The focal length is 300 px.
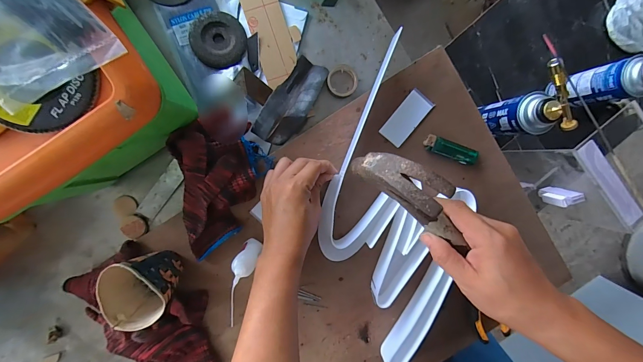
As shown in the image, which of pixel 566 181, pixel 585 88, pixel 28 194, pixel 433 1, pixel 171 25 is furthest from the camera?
pixel 433 1

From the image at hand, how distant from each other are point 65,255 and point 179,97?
0.980ft

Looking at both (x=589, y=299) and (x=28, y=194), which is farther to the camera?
(x=589, y=299)

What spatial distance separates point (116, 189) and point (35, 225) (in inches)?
5.10

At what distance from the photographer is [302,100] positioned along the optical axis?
0.429m

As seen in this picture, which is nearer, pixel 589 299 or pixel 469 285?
pixel 469 285

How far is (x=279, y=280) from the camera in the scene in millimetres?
352

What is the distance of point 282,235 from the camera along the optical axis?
0.369m

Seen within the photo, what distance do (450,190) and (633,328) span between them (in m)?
1.454

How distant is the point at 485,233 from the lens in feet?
0.928

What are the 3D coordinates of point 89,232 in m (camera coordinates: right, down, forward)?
(-0.347, 0.077, 0.453)

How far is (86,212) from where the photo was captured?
0.448 m

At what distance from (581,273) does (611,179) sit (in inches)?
45.62

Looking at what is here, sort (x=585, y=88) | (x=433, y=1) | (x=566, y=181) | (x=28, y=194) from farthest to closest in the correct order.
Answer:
(x=433, y=1) > (x=585, y=88) > (x=566, y=181) > (x=28, y=194)

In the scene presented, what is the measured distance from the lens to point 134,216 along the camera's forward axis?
442 millimetres

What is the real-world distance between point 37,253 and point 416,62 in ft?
2.044

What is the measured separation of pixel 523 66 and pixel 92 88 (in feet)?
2.457

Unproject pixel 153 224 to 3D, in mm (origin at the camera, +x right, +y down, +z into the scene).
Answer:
(-252, 66, 453)

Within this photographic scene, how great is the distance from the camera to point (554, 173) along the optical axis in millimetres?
512

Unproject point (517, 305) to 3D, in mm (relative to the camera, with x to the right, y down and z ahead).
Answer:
(177, 111, 272)

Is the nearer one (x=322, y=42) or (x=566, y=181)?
(x=322, y=42)

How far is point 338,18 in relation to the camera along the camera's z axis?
444 millimetres

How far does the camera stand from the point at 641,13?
1.968ft
